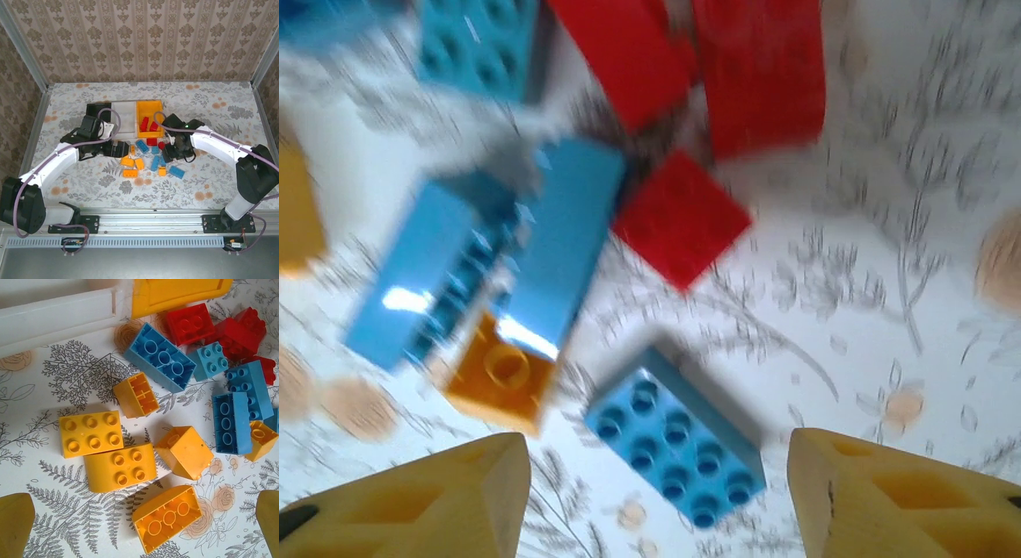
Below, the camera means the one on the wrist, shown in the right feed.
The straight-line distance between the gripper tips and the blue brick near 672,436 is 6 centimeters.
